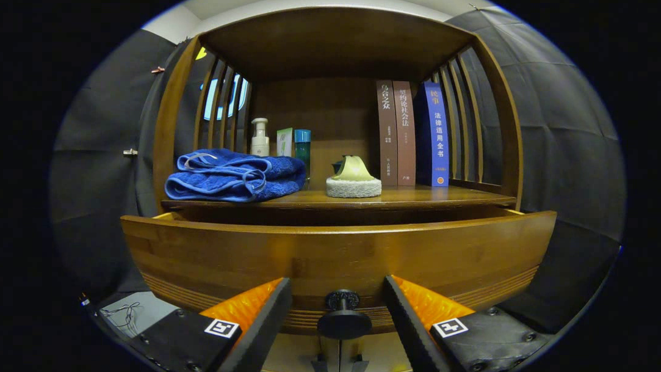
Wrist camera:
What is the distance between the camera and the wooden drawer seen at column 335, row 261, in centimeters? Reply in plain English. Approximately 13.8 centimetres.
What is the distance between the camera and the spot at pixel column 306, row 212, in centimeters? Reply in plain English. 21.8 centimetres.
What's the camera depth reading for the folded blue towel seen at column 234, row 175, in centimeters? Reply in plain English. Its depth is about 22.0 centimetres.
